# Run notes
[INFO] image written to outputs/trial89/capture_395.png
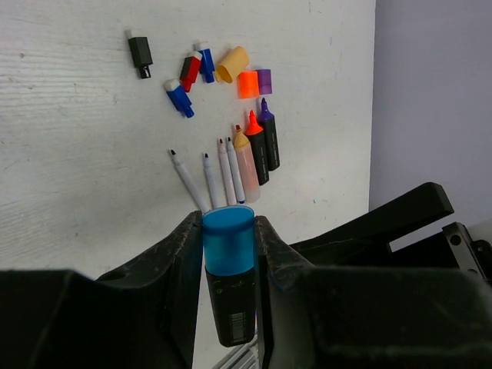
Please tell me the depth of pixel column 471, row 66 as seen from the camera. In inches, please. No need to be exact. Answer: 23 inches
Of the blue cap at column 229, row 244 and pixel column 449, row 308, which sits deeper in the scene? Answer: the blue cap at column 229, row 244
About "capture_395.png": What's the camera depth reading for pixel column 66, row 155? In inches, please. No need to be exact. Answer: 9 inches
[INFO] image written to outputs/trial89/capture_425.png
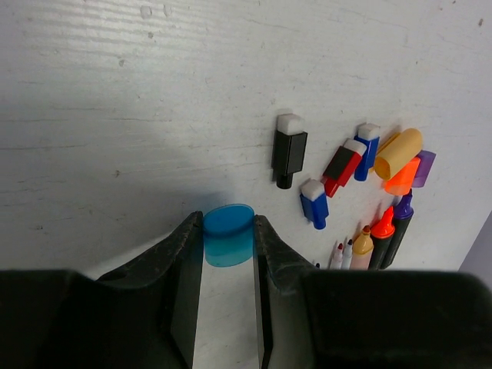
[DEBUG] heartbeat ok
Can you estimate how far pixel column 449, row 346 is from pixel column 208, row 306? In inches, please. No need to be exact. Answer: 7 inches
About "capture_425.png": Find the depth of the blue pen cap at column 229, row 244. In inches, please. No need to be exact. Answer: 6 inches
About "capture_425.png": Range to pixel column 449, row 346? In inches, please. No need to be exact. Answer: 1 inch
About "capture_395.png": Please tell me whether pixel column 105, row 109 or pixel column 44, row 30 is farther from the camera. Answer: pixel column 105, row 109
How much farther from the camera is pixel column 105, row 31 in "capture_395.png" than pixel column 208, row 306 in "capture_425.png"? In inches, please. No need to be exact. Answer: 2 inches
